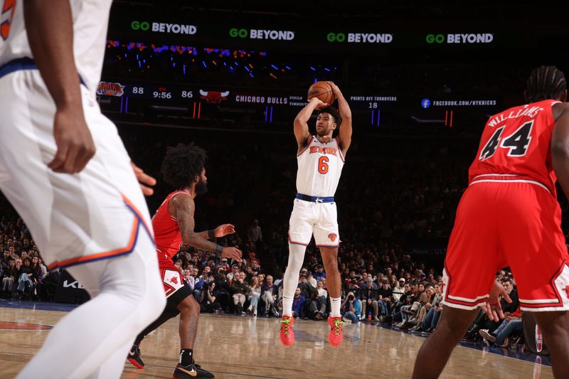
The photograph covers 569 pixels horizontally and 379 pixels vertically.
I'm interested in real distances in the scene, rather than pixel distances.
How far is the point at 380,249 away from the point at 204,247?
1519 cm

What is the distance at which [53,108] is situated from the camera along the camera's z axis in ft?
4.81

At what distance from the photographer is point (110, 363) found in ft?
5.17

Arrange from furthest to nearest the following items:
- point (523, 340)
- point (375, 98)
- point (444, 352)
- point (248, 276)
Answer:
point (375, 98) > point (248, 276) > point (523, 340) > point (444, 352)

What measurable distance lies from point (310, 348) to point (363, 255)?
11430 millimetres

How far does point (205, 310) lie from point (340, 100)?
323 inches

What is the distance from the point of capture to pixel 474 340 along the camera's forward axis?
9.59m

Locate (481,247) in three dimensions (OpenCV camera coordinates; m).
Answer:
(0.99, 0.29, 2.87)

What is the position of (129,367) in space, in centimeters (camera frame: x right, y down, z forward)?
(-129, 148, 473)

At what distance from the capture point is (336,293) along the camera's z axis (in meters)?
6.36

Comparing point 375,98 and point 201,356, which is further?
point 375,98

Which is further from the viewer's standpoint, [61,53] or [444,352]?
[444,352]

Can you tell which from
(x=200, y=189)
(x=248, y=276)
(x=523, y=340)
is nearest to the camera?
(x=200, y=189)

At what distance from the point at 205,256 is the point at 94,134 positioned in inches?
585

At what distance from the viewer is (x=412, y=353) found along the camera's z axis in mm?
7059

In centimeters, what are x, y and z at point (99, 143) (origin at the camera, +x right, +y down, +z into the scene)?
(-48, -12, 149)

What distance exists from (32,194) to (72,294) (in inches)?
486

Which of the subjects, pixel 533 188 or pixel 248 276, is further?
pixel 248 276

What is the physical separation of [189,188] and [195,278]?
29.3ft

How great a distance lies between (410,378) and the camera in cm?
496

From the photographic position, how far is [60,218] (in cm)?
143

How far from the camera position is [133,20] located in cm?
2227

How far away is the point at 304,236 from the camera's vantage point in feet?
20.3
